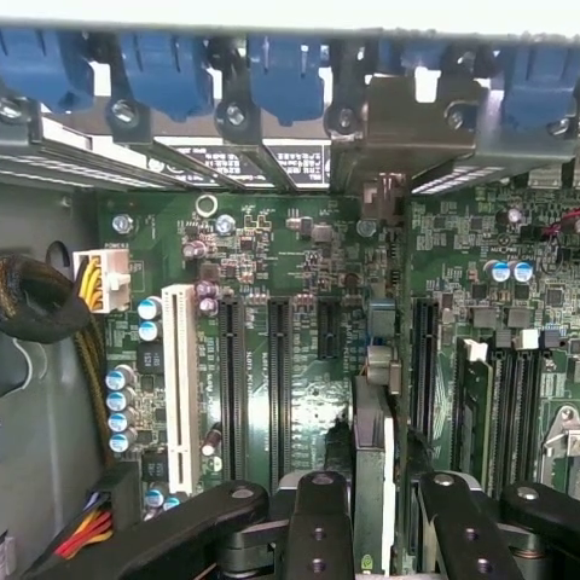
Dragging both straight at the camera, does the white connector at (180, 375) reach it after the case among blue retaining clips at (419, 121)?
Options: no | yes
yes
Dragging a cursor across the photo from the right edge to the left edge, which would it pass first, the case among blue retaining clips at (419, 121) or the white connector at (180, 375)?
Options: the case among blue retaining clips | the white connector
the case among blue retaining clips
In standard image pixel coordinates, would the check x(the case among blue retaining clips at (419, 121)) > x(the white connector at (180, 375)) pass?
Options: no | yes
yes
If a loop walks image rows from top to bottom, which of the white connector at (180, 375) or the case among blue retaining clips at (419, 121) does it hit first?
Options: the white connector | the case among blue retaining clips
the case among blue retaining clips
